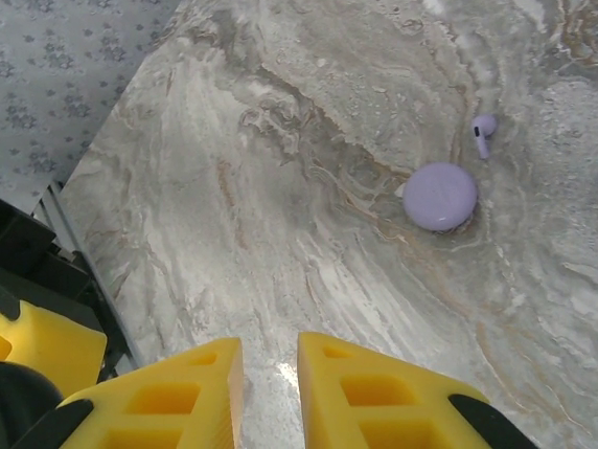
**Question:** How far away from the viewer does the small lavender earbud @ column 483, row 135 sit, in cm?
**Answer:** 28.5 cm

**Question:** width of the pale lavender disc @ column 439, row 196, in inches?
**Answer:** 1.9 in

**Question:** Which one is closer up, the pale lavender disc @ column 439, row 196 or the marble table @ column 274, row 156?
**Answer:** the pale lavender disc

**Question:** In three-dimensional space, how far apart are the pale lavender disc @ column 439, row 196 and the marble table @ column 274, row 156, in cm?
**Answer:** 18.0 cm

